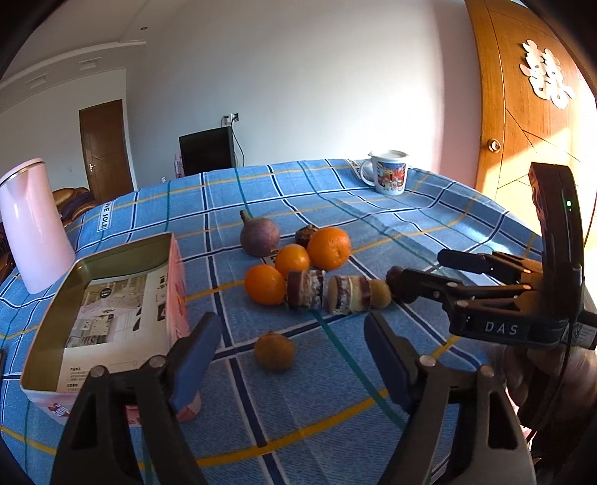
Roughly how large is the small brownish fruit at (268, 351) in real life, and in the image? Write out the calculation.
Actual size ≈ 2.8 cm
Edges: (253, 349), (295, 356)
Size in pixels = √((295 - 253)² + (356 - 349)²) = 43 px
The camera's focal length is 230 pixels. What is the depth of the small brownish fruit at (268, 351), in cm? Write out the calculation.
Depth = focal length · actual size / size in pixels = 230 · 2.8 / 43 = 15.0 cm
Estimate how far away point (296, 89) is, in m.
1.175
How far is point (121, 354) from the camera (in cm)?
14.2
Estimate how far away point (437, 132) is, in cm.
85.8
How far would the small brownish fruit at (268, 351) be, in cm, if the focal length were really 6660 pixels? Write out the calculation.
Depth = focal length · actual size / size in pixels = 6660 · 2.8 / 43 = 433.7 cm
